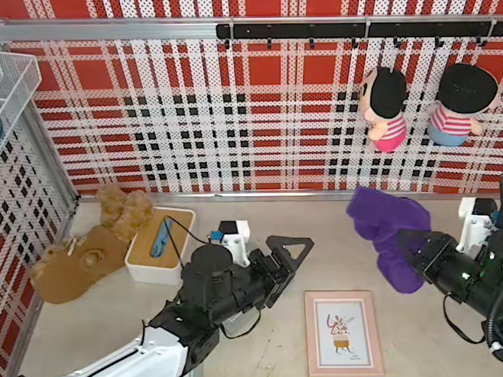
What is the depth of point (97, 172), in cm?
122.3
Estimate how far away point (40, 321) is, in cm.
101.9
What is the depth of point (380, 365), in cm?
92.0
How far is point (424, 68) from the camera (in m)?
1.015
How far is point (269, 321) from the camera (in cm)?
100.4
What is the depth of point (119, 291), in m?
1.068
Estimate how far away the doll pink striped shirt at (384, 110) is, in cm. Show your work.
Endpoints: (382, 67), (386, 153)
Real span: about 17.5 cm
Span in pixels = sqrt((386 - 382)^2 + (153 - 67)^2) = 86 px
Focal length: about 480 px
Depth = focal length * real span / span in pixels = 480 * 17.5 / 86 = 97.7 cm
